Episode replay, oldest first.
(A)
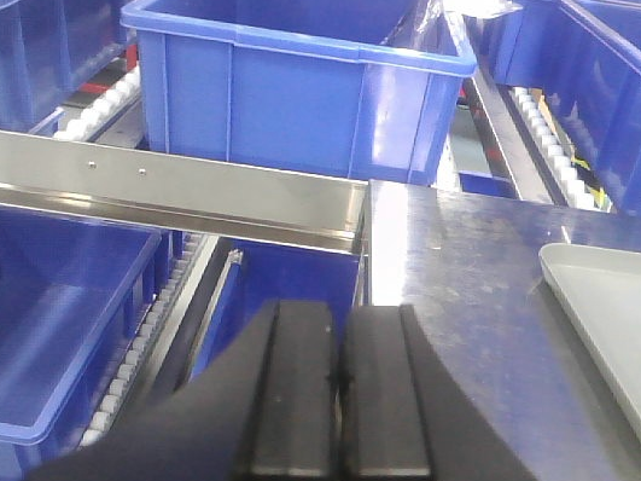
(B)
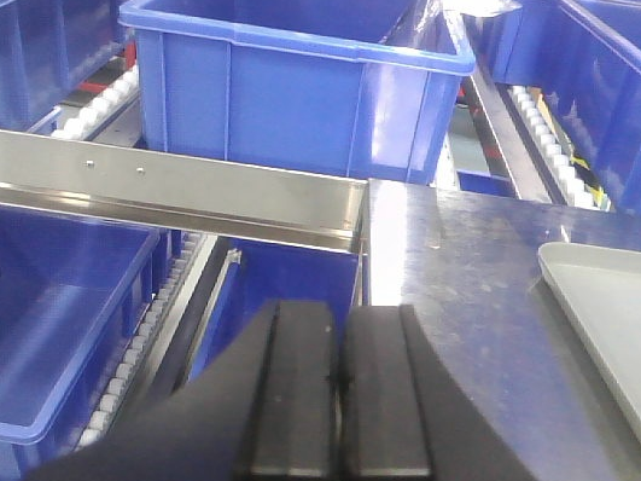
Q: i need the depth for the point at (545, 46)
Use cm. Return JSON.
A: {"answer_cm": 103.1}
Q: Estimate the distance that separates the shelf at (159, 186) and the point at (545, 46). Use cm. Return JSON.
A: {"answer_cm": 73.7}
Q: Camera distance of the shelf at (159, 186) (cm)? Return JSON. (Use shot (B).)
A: {"answer_cm": 66.6}
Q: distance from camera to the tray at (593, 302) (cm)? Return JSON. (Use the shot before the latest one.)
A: {"answer_cm": 44.5}
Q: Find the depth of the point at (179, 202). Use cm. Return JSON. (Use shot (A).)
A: {"answer_cm": 67.9}
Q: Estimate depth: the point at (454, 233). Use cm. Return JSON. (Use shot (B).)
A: {"answer_cm": 53.2}
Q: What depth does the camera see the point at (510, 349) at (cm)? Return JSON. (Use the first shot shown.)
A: {"answer_cm": 39.3}
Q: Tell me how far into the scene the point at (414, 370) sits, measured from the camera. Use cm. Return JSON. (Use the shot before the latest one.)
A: {"answer_cm": 9.7}
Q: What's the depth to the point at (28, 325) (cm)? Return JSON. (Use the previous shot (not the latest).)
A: {"answer_cm": 113.4}
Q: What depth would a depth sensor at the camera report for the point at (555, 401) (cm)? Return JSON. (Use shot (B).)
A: {"answer_cm": 35.4}
